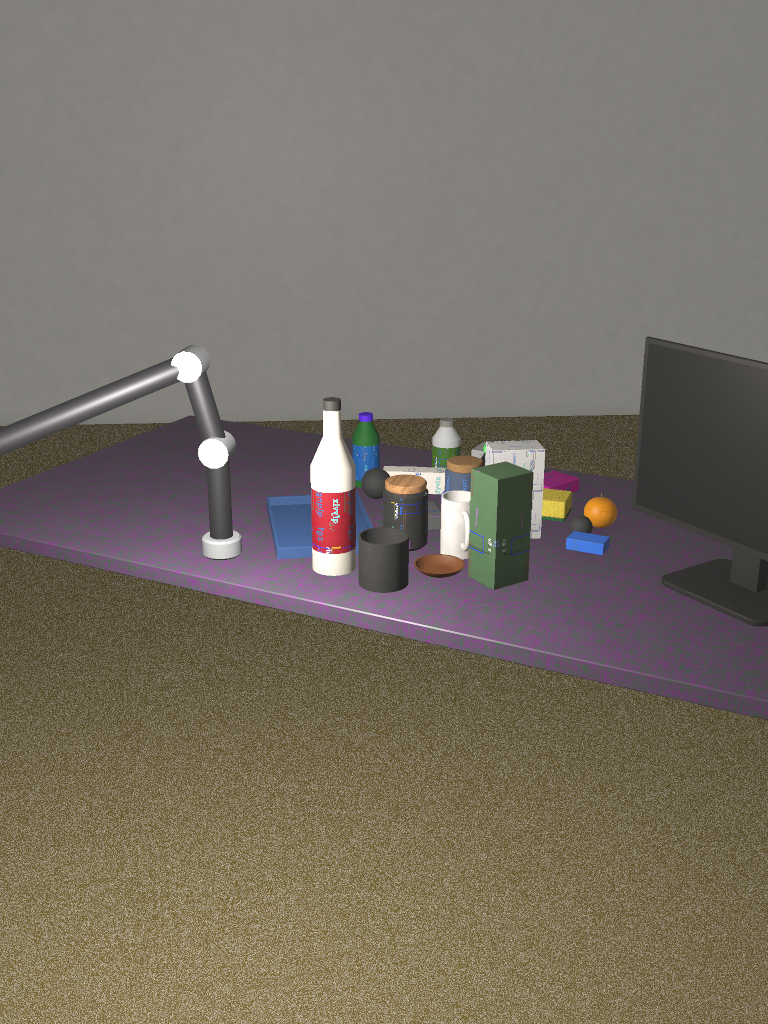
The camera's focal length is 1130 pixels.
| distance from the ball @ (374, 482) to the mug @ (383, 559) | 45 cm. |
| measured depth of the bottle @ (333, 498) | 190 cm. |
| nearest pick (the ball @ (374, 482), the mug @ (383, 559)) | The mug. |
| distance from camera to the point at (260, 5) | 494 cm. |
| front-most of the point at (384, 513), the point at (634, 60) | The point at (384, 513). |
